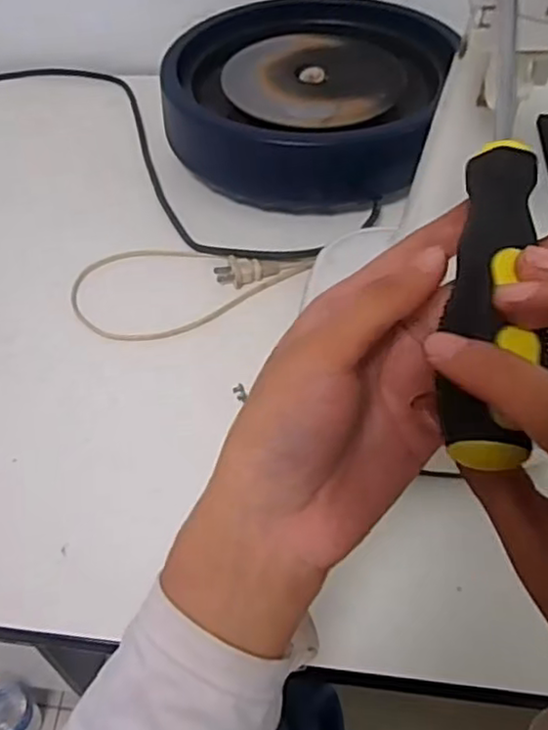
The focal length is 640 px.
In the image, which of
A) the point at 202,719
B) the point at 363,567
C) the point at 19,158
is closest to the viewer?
the point at 202,719

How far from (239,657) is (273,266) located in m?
0.39

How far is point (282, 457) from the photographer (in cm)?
19.9

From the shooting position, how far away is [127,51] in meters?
0.83

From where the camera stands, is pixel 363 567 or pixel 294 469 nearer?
pixel 294 469

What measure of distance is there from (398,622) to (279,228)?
1.224 feet

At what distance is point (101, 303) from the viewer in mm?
543

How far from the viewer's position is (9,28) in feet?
2.63

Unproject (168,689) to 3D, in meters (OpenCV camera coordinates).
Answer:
(-0.038, 0.116, 0.222)

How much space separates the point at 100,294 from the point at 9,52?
48.2 centimetres

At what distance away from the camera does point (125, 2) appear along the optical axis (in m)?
0.80

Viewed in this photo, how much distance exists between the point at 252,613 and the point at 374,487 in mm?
61

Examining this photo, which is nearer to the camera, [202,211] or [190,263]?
[190,263]

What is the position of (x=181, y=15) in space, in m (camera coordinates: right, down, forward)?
(-0.120, -0.439, 0.811)

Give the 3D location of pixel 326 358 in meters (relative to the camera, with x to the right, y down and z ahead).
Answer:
(0.015, -0.002, 0.201)

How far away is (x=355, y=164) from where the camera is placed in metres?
0.58

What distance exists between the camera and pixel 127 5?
2.629 feet

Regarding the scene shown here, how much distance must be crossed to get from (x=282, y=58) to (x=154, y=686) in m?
0.64

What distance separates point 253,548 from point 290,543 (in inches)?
0.49

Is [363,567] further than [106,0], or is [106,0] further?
[106,0]

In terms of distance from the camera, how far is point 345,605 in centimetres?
38.5

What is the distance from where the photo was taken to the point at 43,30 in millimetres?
809

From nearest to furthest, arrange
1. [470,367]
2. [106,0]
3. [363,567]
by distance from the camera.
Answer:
[470,367] → [363,567] → [106,0]
